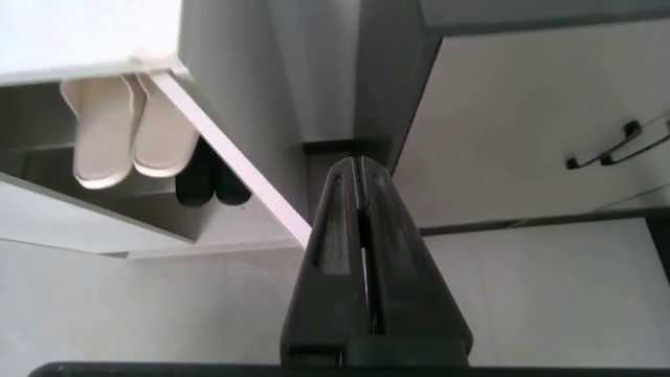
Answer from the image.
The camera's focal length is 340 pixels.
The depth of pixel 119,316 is 104 cm.
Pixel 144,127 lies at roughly 47 cm from the camera.
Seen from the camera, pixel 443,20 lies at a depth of 24 cm.
